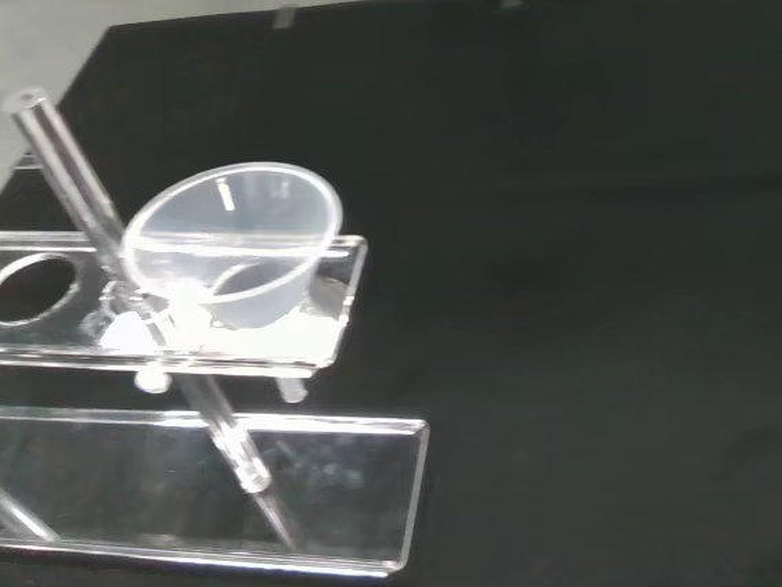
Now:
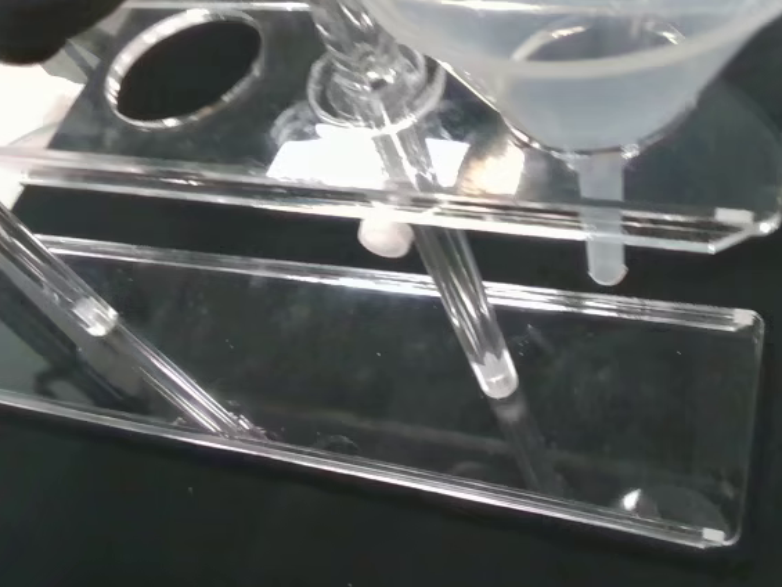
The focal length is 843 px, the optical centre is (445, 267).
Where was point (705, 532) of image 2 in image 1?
[385, 563]
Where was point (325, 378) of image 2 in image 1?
[132, 492]
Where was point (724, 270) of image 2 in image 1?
[410, 394]
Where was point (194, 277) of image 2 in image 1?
[30, 427]
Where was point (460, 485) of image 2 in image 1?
[226, 555]
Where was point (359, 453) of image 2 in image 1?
[155, 542]
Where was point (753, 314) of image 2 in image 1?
[422, 422]
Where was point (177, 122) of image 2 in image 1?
[27, 322]
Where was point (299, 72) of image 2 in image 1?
[99, 290]
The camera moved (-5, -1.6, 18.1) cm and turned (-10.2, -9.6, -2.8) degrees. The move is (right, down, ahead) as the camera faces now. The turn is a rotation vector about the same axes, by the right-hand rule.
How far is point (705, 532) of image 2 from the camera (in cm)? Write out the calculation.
In image 1: (385, 563)
Lens distortion: small
With the camera's turn undone = (385, 563) rotated by (10.2, 9.6, 2.8) degrees = (516, 403)
Parallax in x = 516 - 705 = -189 px
Pixels from centre = 516 - 445 = 71 px
Depth = (focal length × move right - pixels from centre × move ahead) / parallax = (843 × (-5) - 71 × 18.1) / (-189) = (-4215 - 1285.1) / (-189) = -5500.1 / (-189) = 29.1 cm
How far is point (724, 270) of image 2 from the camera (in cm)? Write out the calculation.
In image 1: (410, 394)
Lens distortion: small
With the camera's turn undone = (410, 394) rotated by (10.2, 9.6, 2.8) degrees = (549, 245)
Parallax in x = 549 - 724 = -175 px
Pixels from centre = 549 - 445 = 104 px
Depth = (focal length × move right - pixels from centre × move ahead) / parallax = (843 × (-5) - 104 × 18.1) / (-175) = (-4215 - 1882.4) / (-175) = -6097.4 / (-175) = 34.8 cm
